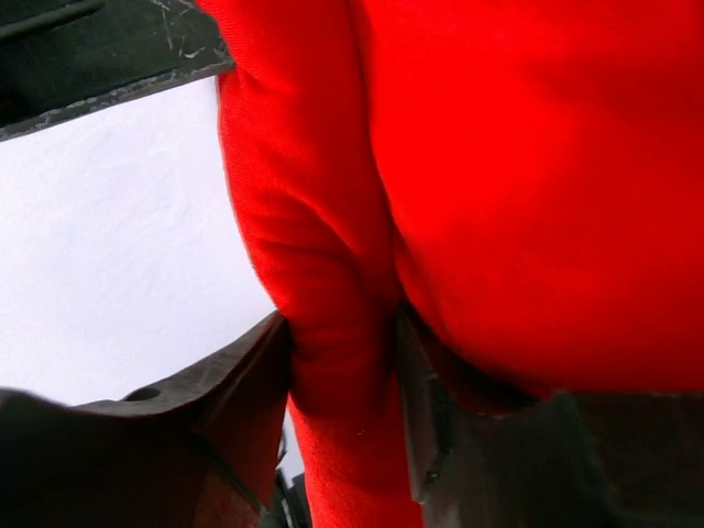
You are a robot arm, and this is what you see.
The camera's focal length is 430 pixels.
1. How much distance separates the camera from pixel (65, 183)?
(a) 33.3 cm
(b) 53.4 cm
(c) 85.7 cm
(b)
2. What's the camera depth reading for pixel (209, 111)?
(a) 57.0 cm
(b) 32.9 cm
(a)
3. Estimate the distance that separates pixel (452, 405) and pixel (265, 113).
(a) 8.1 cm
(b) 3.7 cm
(a)
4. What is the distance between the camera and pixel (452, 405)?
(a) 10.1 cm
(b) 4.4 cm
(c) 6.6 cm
(c)
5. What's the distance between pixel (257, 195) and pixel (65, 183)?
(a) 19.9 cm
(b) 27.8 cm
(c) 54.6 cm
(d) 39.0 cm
(c)
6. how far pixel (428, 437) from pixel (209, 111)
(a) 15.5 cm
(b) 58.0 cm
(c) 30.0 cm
(b)
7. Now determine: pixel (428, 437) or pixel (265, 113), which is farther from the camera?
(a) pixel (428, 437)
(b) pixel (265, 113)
(b)
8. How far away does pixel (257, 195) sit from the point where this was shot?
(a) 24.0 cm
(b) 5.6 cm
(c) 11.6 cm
(c)
